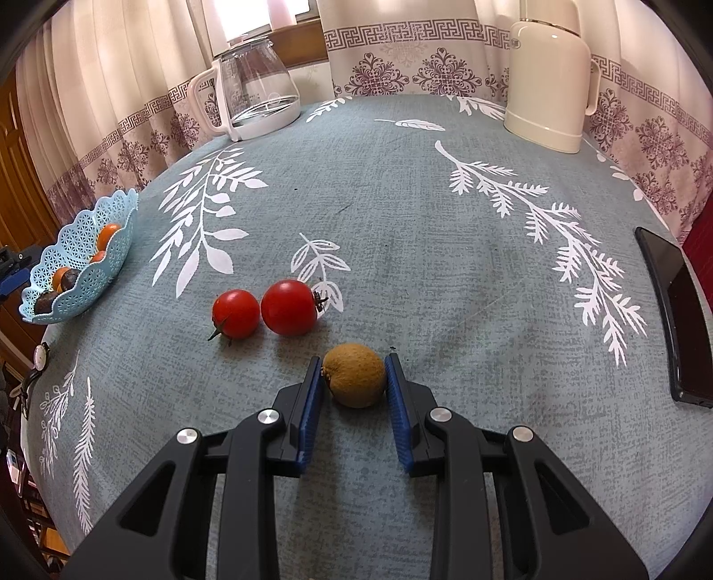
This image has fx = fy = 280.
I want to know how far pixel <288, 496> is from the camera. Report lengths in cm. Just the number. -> 9.0
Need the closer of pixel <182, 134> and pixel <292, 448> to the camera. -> pixel <292, 448>
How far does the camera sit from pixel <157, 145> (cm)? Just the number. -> 61.9
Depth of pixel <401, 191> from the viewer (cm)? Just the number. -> 21.3
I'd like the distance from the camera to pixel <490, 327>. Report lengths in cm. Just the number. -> 12.8
